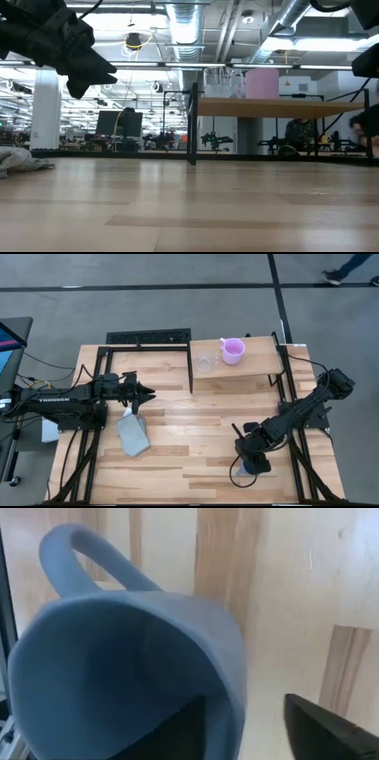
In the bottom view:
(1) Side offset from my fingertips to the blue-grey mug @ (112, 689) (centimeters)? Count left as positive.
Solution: 6.4
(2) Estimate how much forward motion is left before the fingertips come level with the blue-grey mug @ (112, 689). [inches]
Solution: 0.9
